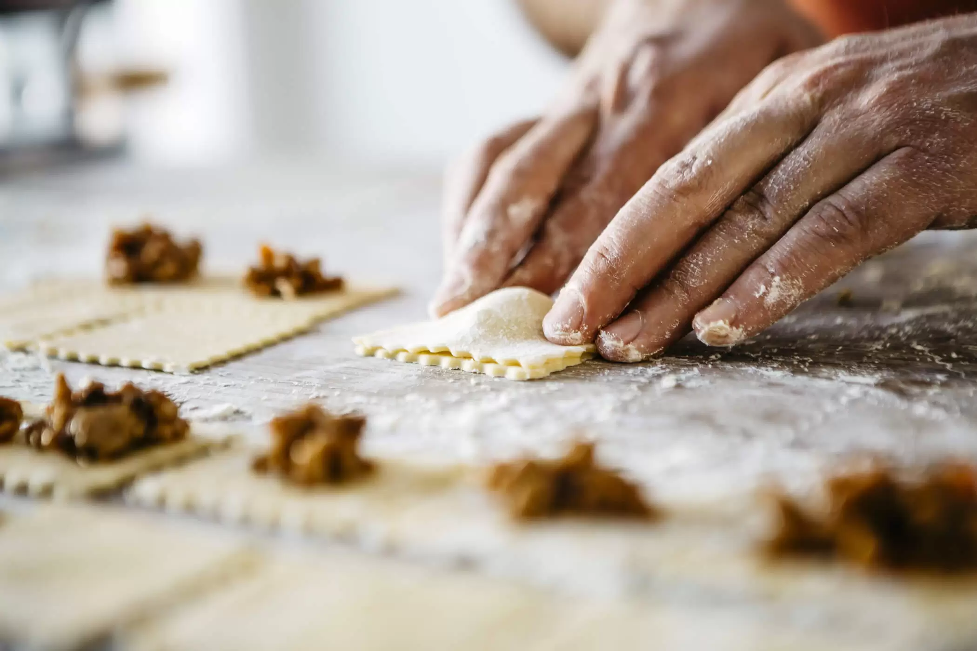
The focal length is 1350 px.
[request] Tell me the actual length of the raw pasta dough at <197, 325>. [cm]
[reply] Approximately 11.2 cm
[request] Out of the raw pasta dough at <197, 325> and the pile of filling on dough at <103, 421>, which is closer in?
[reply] The pile of filling on dough
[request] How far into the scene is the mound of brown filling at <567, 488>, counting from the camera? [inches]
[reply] Approximately 10.7 in
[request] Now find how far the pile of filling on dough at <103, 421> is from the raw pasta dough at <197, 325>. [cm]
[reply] Approximately 12.1 cm
